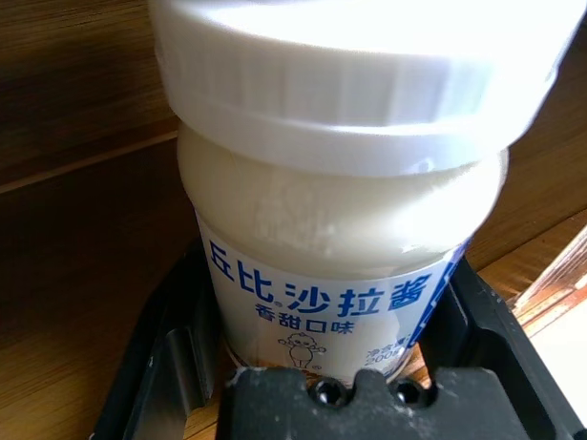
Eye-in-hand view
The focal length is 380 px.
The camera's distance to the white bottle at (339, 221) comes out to 5.4cm.
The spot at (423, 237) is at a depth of 5.5cm.
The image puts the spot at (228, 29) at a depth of 4.6cm.
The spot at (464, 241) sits 6.0cm from the camera.
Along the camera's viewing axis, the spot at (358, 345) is 7.1cm out.
